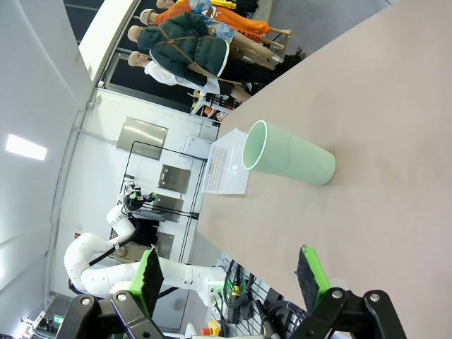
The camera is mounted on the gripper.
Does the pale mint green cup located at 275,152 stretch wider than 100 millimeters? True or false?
False.

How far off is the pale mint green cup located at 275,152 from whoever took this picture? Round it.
The pale mint green cup located at 275,152 sits about 39 centimeters away.

